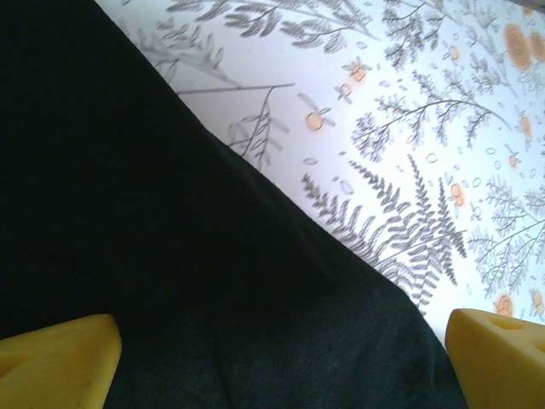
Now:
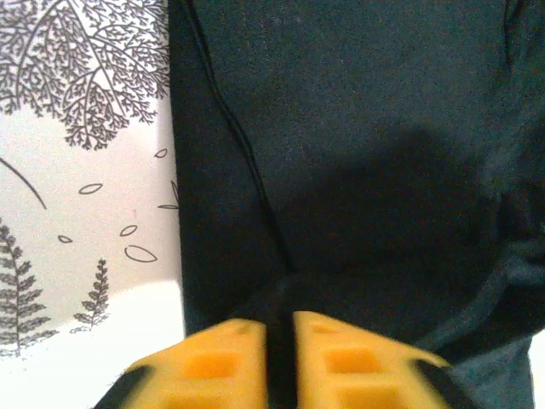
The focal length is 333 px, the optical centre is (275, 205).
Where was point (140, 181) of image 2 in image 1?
out of view
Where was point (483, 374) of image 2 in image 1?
out of view
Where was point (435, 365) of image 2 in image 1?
on the gripper
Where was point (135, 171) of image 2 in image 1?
out of view
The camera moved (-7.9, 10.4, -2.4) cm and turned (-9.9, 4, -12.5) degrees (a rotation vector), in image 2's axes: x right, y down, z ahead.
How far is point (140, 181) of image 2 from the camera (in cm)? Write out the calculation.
In image 1: out of view, so can't triangulate
Depth ≈ 9.6 cm
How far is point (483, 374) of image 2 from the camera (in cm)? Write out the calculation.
In image 1: out of view, so can't triangulate
Depth ≈ 20.5 cm
